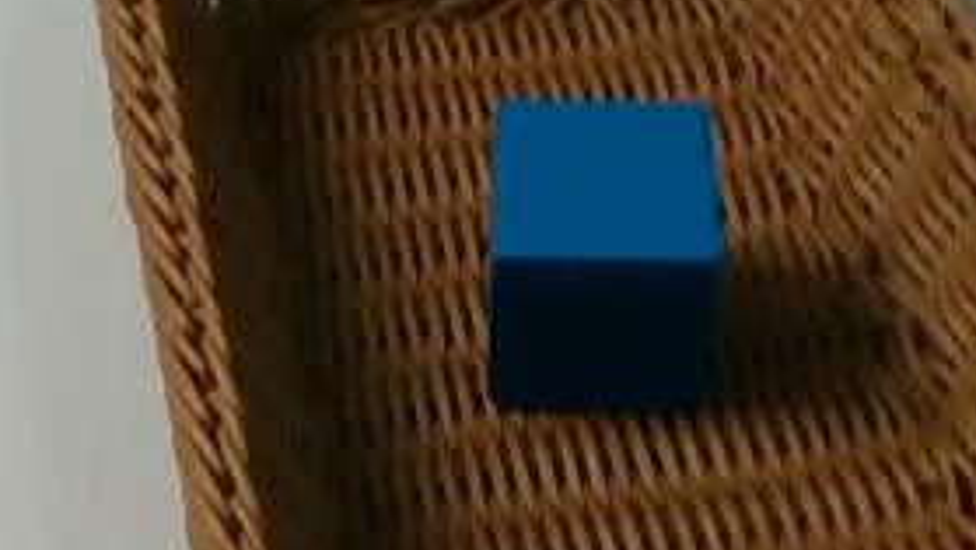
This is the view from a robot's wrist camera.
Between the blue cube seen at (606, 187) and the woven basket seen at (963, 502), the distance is 0.11 meters.
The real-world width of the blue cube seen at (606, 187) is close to 0.05 meters.
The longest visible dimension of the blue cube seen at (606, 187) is 0.07 meters.
